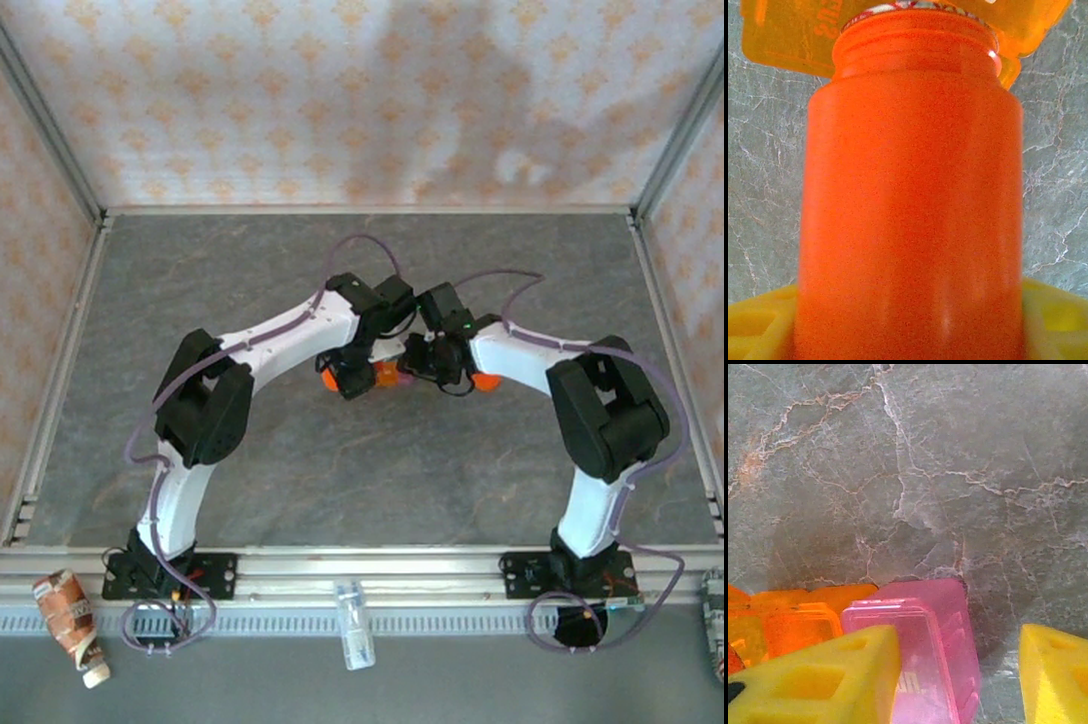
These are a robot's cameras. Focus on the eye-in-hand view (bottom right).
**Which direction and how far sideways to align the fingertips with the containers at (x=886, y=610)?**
left: 0.7 inches

